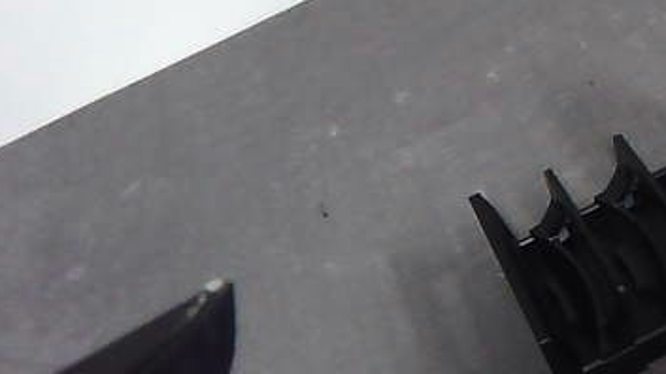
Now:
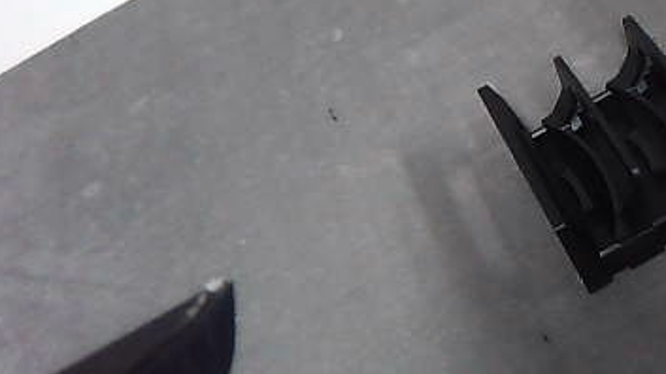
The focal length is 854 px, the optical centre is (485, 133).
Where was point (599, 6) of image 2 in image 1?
[590, 120]
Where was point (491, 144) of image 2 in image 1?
[478, 250]
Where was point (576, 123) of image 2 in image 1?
[563, 234]
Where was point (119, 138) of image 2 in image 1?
[108, 222]
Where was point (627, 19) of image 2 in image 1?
[617, 137]
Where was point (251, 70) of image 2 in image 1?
[246, 162]
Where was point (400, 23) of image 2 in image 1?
[396, 124]
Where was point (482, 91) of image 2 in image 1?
[472, 198]
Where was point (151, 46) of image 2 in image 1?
[149, 131]
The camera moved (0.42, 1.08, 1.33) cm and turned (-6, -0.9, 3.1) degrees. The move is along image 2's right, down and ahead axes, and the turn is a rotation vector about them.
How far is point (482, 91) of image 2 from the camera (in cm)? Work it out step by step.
Same point in image 1: (472, 198)
Lens distortion: small
Without the rotation = (472, 198) rotated by (6, 0.9, -3.1) degrees = (487, 109)
Parallax in y = 109 - 91 = 18 px
Pixels from centre = 109 - 133 = -24 px
Depth = (focal length * move down - pixels from centre * move ahead) / parallax = (854 * 1.08 - (-24) * 1.33) / 18 = (922.32 - (-31.92)) / 18 = 954.24 / 18 = 53.0 cm
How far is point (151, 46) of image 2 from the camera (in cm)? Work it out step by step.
Same point in image 1: (149, 131)
Lens distortion: small
Without the rotation = (149, 131) rotated by (6, 0.9, -3.1) degrees = (161, 59)
Parallax in y = 59 - 46 = 13 px
Pixels from centre = 59 - 133 = -74 px
Depth = (focal length * move down - pixels from centre * move ahead) / parallax = (854 * 1.08 - (-74) * 1.33) / 13 = (922.32 - (-98.42)) / 13 = 1020.74 / 13 = 78.5 cm
